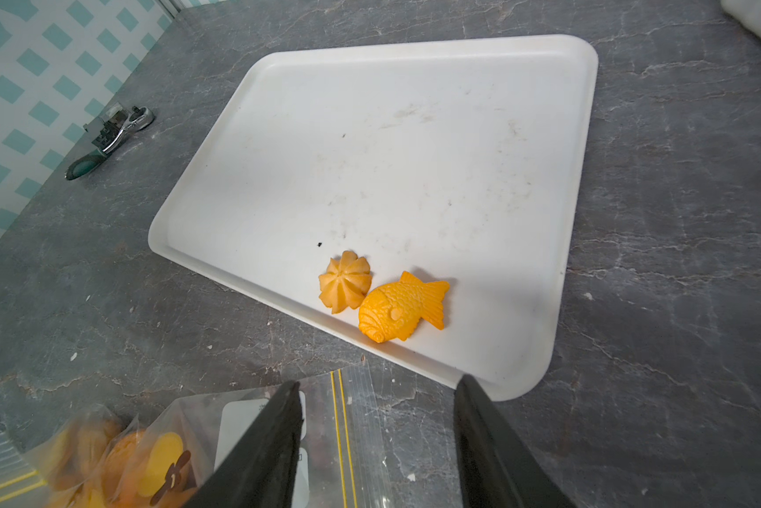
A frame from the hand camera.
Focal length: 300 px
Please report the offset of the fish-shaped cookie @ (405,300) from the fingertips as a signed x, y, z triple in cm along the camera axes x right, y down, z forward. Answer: 2.1, -1.0, 10.0
